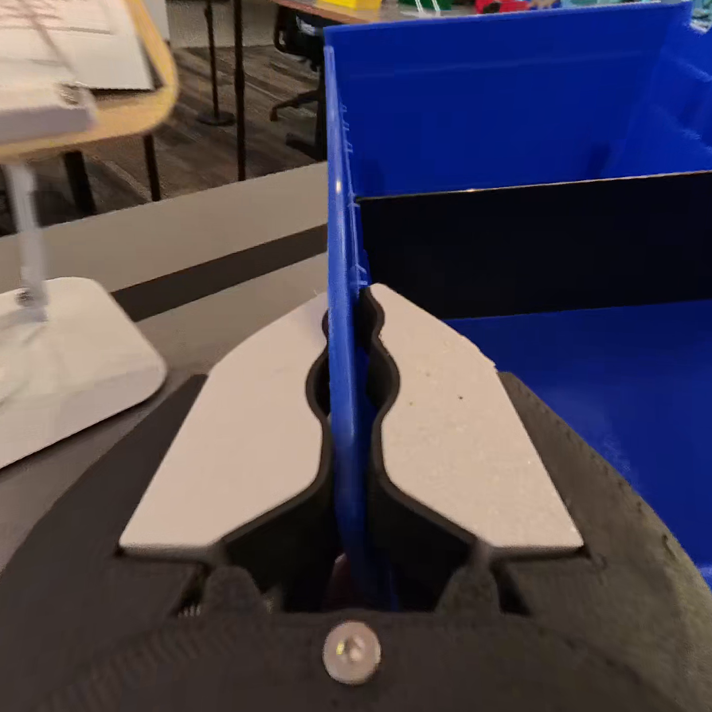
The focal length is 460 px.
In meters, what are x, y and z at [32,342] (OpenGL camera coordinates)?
(-0.230, 0.011, -0.328)

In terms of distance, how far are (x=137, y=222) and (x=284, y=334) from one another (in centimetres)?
44.3

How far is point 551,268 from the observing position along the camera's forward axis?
0.212m

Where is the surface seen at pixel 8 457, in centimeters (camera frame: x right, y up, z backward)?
(-19.6, -5.6, -26.4)

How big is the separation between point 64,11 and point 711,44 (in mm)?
331

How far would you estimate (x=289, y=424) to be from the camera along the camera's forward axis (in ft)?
0.270

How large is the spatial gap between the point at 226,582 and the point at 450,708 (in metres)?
0.029

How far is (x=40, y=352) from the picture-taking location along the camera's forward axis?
12.70 inches

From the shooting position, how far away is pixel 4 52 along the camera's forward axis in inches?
7.91

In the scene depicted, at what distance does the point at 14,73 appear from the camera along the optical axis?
0.662 feet

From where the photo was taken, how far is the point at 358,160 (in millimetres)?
301

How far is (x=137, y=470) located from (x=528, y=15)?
30.7 centimetres

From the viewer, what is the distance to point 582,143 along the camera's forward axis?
0.988 feet

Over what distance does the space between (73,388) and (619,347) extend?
1.058 ft

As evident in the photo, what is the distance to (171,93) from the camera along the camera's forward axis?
266mm

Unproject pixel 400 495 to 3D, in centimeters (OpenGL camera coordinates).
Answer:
(0.7, -2.0, -7.1)

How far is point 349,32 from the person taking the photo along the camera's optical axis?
0.251 metres
